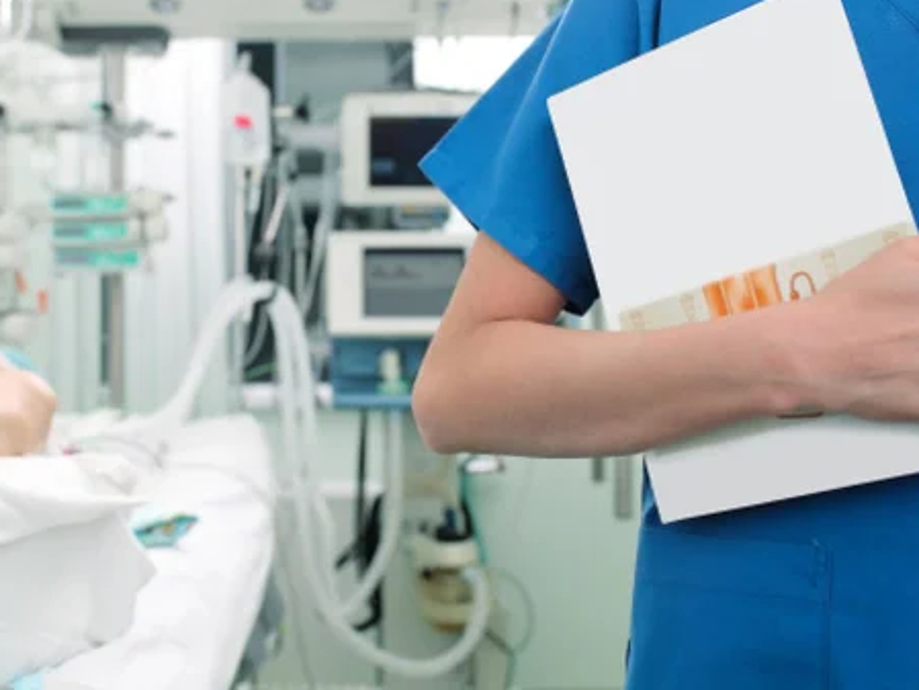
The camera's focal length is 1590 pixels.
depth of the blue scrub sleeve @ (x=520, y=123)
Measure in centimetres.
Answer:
Roughly 114 centimetres
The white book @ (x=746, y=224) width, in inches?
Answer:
Roughly 8 inches
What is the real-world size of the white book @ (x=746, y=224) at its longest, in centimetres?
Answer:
Roughly 32 centimetres
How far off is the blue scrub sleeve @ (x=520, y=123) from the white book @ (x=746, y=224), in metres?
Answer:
Roughly 0.18 metres
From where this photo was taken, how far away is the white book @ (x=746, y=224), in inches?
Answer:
Roughly 42 inches
